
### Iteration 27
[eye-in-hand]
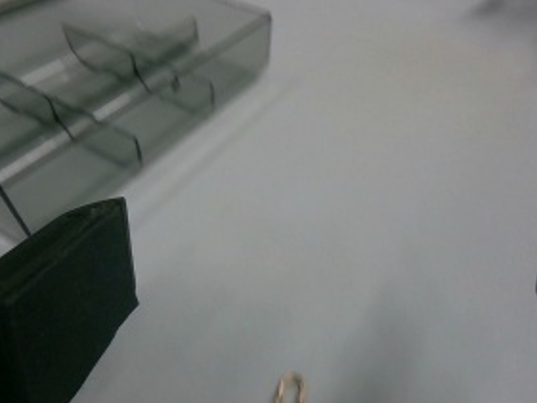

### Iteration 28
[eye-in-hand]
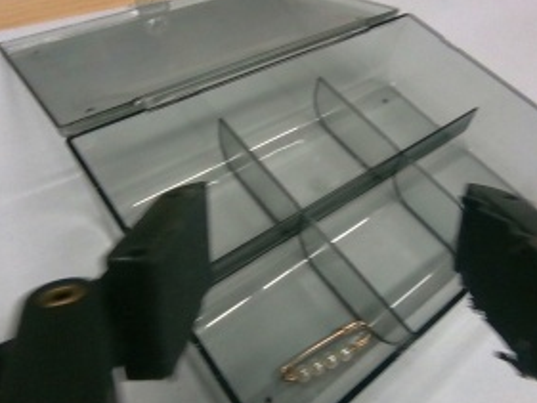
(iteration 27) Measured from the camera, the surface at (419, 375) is one hundred fifty-eight millimetres away.
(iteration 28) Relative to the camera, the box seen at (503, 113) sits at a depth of one hundred ninety-nine millimetres.
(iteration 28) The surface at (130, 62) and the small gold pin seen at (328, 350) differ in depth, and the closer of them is the small gold pin seen at (328, 350).
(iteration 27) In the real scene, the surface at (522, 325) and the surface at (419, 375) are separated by fifty-six millimetres, point to point.
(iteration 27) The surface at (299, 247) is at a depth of one hundred ninety-six millimetres.
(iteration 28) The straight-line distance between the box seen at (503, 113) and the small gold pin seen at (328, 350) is one hundred forty-four millimetres.
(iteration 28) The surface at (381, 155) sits one hundred ninety-seven millimetres from the camera.
